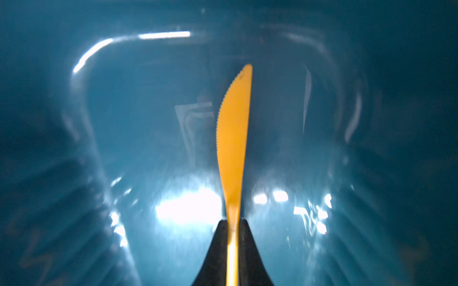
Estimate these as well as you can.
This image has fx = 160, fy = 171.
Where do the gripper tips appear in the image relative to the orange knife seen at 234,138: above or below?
In the image, the gripper tips are below the orange knife seen at 234,138.

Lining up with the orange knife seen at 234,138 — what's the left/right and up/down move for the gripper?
0.2 cm right and 5.3 cm up, then it's aligned.

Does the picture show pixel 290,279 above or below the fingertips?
Pixel 290,279 appears below the fingertips in the picture.

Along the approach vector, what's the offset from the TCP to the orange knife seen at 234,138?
I'd say 0.6 cm.

